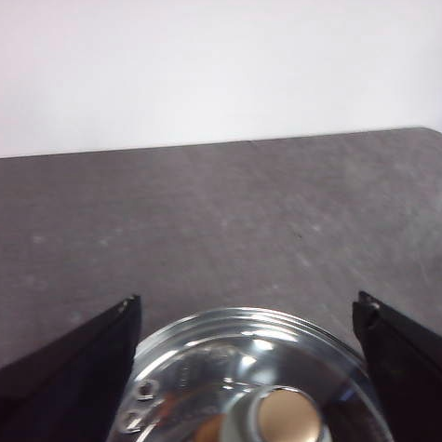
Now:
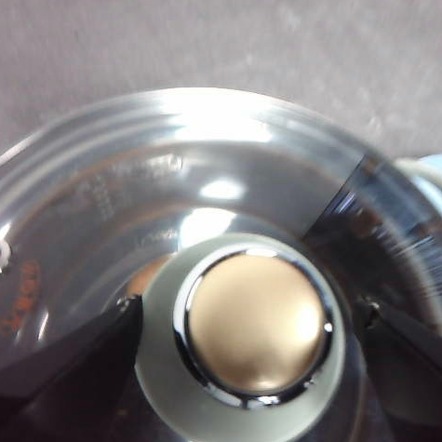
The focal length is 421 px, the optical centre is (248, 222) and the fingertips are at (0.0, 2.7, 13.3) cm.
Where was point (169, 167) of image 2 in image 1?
[229, 354]
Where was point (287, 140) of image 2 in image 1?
[304, 342]
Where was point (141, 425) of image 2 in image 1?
out of view
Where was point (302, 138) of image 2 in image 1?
[315, 342]
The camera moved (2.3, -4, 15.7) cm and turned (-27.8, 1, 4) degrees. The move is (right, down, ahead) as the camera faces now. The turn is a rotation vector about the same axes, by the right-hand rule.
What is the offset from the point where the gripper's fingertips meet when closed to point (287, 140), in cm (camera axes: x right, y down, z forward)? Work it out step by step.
Match in image 1: (304, 342)
Lens distortion: small, but the shift is too small to rely on once the turn is undone
Depth ≈ 21.7 cm
Right of the camera = (x - centre x) * depth / focal length = (287 - 248) * 21.7 / 421 = 2.0 cm
Down from the camera = (y - centre y) * depth / focal length = (140 - 222) * 21.7 / 421 = -4.2 cm
Offset = (right, down, depth) - fingertips = (2.0, -4.2, 21.7) - (0.0, 2.7, 13.3) = (2.0, -6.9, 8.4) cm
Between the fingers? no
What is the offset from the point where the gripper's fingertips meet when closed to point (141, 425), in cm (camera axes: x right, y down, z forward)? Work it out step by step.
Match in image 1: out of view, so can't triangulate
Depth ≈ 15.7 cm
Right of the camera = (x - centre x) * depth / focal length = (141 - 248) * 15.7 / 421 = -4.0 cm
Down from the camera = (y - centre y) * depth / focal length = (425 - 222) * 15.7 / 421 = 7.6 cm
Offset = (right, down, depth) - fingertips = (-4.0, 7.6, 15.7) - (0.0, 2.7, 13.3) = (-4.0, 4.9, 2.4) cm
Between the fingers? no
